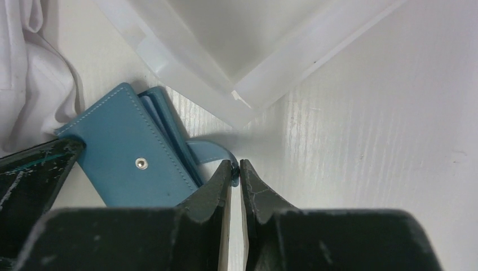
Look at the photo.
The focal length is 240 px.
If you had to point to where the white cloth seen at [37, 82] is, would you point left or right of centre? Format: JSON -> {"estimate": "left"}
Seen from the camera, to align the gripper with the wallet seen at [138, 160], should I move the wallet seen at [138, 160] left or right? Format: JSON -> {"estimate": "right"}
